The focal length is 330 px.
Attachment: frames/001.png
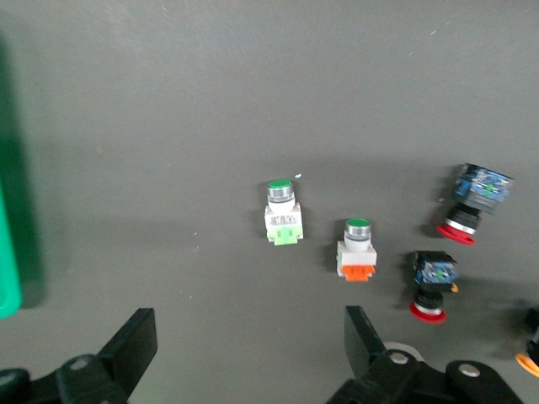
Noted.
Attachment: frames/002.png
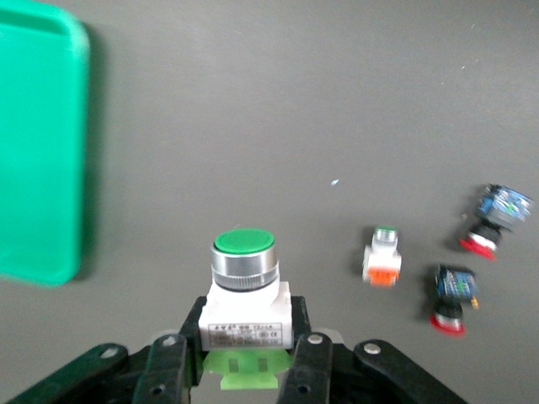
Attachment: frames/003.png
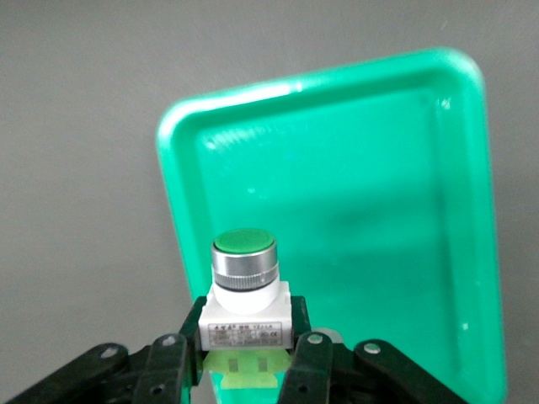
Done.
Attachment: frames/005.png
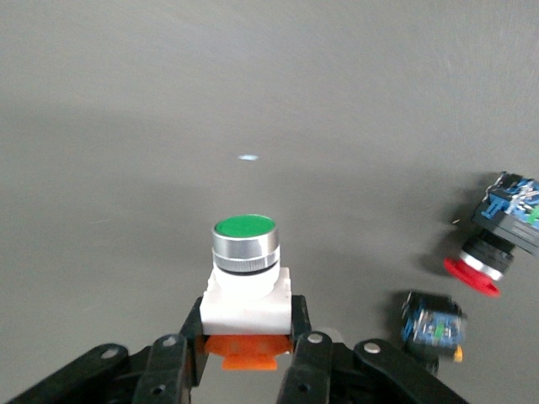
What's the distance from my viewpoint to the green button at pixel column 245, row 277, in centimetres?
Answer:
~12.2cm
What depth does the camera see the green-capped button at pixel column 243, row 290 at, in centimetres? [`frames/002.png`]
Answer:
~12.6cm
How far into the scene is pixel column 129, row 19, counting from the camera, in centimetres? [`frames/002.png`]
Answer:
~35.9cm
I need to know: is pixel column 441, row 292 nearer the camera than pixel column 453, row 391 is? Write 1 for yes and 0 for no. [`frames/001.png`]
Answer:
0
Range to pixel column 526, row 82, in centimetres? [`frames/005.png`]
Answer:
~19.5cm
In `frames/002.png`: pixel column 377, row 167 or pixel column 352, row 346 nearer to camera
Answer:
Pixel column 377, row 167
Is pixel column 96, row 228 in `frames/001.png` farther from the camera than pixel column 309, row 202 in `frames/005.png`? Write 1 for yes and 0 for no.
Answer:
1
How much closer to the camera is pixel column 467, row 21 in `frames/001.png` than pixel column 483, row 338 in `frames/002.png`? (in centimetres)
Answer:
11.7cm
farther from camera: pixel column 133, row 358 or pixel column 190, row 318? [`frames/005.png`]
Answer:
Pixel column 190, row 318
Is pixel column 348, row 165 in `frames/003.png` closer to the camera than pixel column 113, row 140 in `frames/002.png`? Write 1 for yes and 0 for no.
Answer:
1
